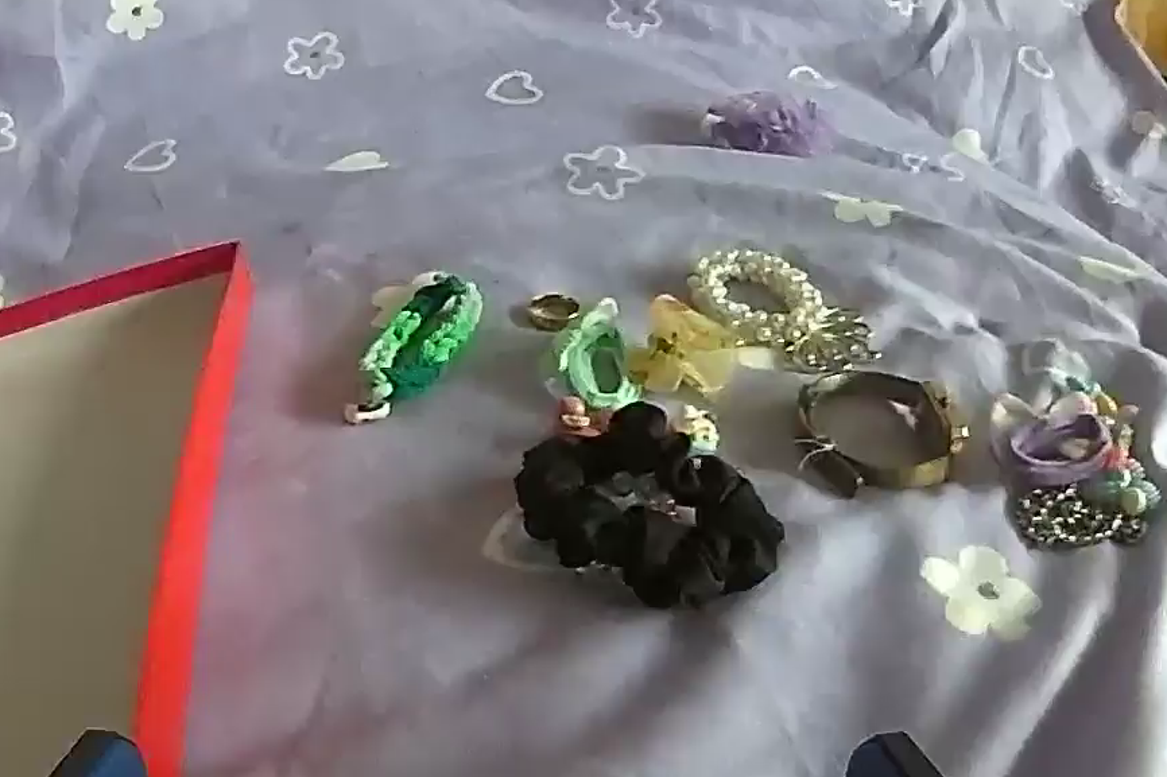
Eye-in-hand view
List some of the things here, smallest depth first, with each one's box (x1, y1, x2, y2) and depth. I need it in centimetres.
1. black scrunchie: [515, 403, 784, 609], 22.2 cm
2. purple hair tie: [1005, 413, 1116, 489], 25.6 cm
3. brown bracelet: [796, 370, 970, 498], 27.0 cm
4. green braided hair tie: [554, 298, 640, 412], 31.0 cm
5. pearl bracelet: [689, 249, 830, 347], 33.0 cm
6. green braided hair tie: [345, 271, 482, 424], 34.5 cm
7. gold ring: [524, 292, 582, 333], 34.7 cm
8. purple hair tie: [706, 92, 834, 156], 44.1 cm

